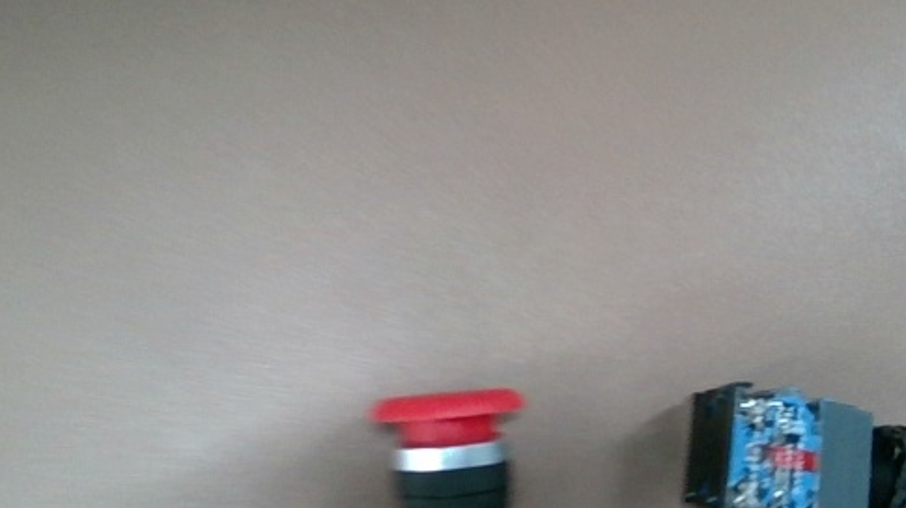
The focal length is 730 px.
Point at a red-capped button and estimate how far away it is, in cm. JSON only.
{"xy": [441, 419], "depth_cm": 18.3}
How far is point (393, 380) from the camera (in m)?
0.207
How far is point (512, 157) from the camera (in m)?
0.224
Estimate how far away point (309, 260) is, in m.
0.210
